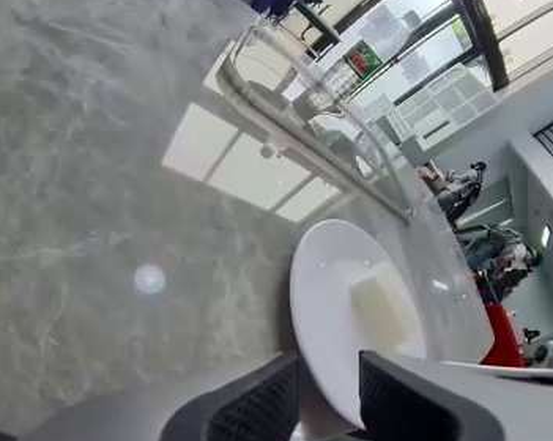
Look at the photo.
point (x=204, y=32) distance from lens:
8.9 in
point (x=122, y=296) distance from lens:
3.2 in
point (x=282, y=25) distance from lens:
98.4 in
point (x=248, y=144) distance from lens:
7.0 in
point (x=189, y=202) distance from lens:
4.8 in
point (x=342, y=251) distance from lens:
6.0 in
